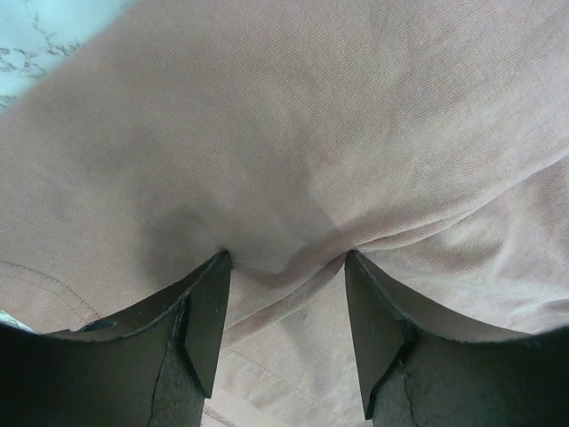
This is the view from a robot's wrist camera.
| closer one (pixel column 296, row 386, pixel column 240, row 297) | Pixel column 240, row 297. |
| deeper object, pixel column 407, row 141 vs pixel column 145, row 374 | Pixel column 407, row 141. |
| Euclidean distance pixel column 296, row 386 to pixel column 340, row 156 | 14.0 cm. |
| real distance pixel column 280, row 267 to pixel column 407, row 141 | 7.4 cm. |
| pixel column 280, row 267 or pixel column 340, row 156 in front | Pixel column 340, row 156. |
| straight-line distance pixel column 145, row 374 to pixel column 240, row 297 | 9.9 cm. |
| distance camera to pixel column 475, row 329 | 6.7 cm. |
